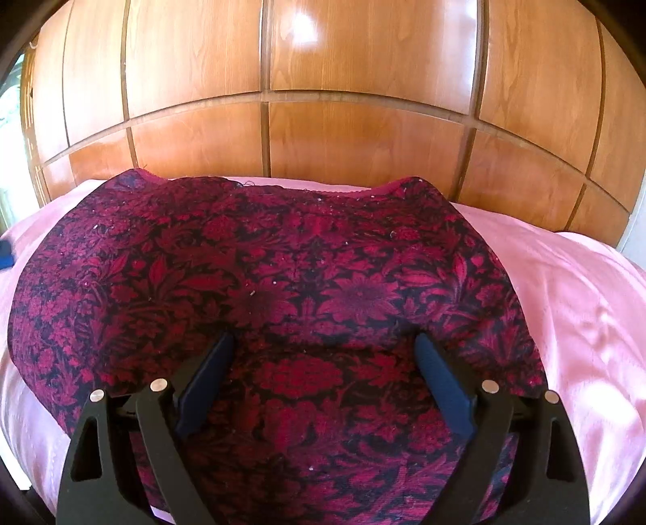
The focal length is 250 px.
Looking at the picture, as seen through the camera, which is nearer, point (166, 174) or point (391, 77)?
point (391, 77)

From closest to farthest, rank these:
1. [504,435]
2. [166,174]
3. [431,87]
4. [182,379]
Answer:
1. [504,435]
2. [182,379]
3. [431,87]
4. [166,174]

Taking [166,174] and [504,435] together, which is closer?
[504,435]

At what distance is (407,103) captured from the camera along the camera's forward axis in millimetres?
355

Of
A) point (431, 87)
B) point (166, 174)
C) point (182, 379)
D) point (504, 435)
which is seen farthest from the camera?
point (166, 174)

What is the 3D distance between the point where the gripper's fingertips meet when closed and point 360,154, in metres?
0.404

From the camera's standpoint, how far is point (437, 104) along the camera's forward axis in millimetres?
343

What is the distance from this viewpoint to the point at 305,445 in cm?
9.4

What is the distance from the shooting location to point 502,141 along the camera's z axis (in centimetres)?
35.4

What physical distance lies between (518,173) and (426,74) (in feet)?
0.944

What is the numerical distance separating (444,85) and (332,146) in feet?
0.823

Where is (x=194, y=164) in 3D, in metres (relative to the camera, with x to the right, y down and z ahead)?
(-0.286, -0.235, 0.470)

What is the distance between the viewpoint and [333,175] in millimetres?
468

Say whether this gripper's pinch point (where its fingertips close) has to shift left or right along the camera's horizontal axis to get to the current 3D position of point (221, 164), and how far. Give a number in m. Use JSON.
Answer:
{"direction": "left", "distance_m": 0.216}

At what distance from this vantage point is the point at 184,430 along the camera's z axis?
0.065 meters

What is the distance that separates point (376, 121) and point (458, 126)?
6.40 inches

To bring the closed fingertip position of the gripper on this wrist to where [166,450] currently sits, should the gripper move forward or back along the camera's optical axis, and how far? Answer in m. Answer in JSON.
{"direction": "back", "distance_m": 0.082}

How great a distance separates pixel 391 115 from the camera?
0.375 m

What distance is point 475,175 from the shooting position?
417mm

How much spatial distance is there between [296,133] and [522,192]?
1.678 ft

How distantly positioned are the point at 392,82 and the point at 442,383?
0.451 metres

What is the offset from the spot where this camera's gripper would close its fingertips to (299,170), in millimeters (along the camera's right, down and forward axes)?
(-46, -235, 339)

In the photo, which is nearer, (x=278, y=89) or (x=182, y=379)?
(x=182, y=379)

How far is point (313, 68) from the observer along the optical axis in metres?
0.329

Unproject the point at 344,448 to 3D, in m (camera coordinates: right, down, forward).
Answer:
(0.010, 0.082, 0.093)

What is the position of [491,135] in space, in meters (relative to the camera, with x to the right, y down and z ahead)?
(0.336, -0.267, 0.354)

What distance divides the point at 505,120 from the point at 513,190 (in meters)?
0.162
